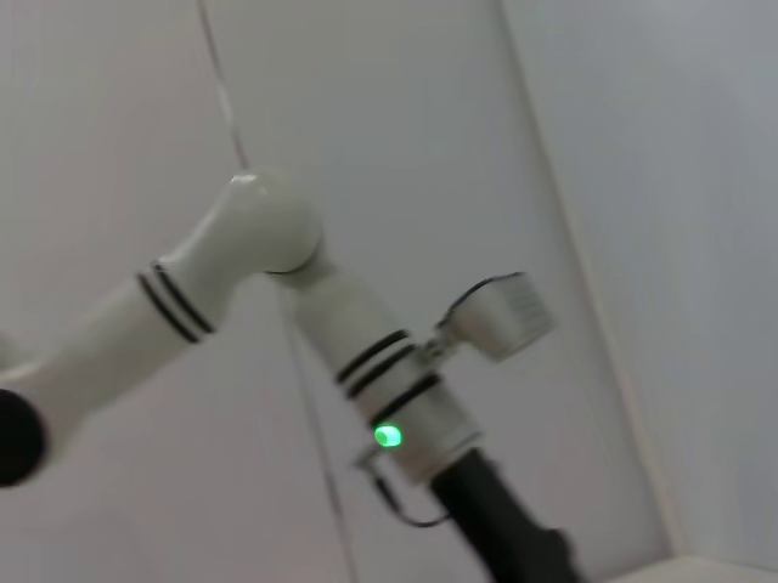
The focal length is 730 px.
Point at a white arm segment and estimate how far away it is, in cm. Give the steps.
Location: (260, 227)
Edge pixels: (114, 292), (168, 361)
Size in pixels = sqrt((168 - 114)^2 + (361 - 292)^2) = 88 px
True size: about 5.3 cm
Depth = focal length * true size / size in pixels = 730 * 5.3 / 88 = 44.0 cm
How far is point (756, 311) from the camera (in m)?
0.69
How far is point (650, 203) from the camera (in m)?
0.79
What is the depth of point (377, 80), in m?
0.87
